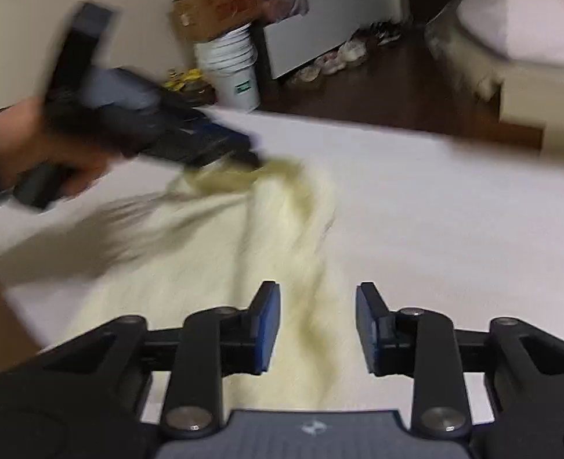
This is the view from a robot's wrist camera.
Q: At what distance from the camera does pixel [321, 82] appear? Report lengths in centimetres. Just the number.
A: 246.8
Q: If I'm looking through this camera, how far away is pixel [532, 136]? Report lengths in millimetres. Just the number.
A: 388
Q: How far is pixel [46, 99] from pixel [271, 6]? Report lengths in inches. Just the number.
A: 87.8
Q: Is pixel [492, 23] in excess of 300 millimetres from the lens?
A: Yes.
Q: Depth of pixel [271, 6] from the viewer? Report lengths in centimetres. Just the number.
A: 217.6
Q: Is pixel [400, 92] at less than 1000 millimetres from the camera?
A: No.
